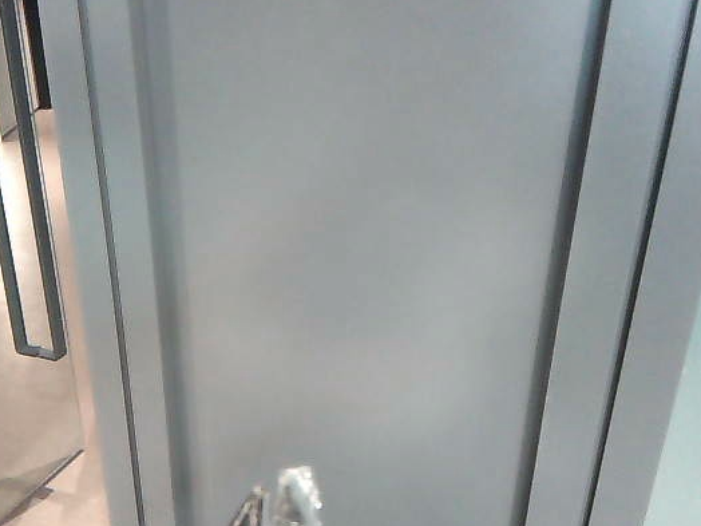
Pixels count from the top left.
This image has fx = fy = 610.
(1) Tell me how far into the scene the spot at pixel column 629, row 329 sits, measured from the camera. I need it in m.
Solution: Maybe 0.276 m.
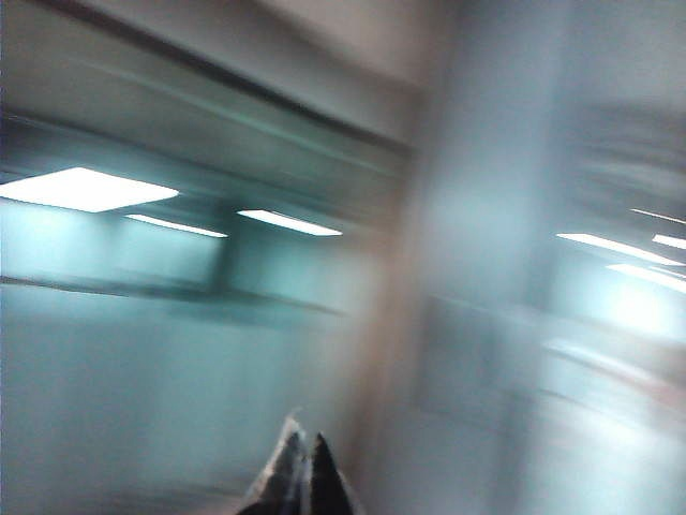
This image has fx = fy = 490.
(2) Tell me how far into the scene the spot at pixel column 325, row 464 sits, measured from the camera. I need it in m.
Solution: Maybe 0.086 m.
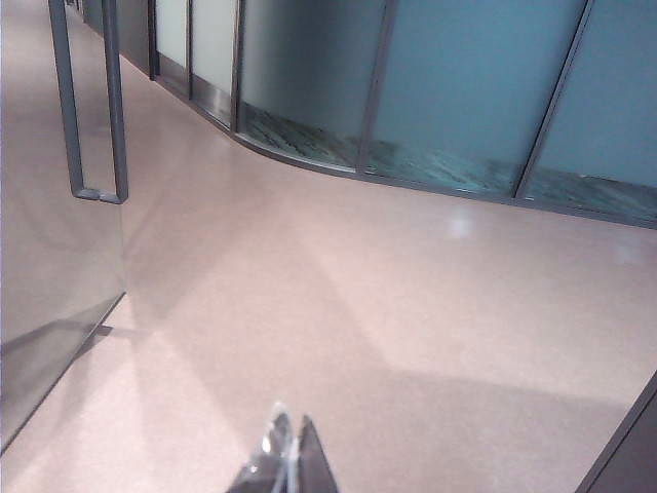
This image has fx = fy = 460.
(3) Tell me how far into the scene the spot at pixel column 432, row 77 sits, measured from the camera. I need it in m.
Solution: Maybe 2.339 m.
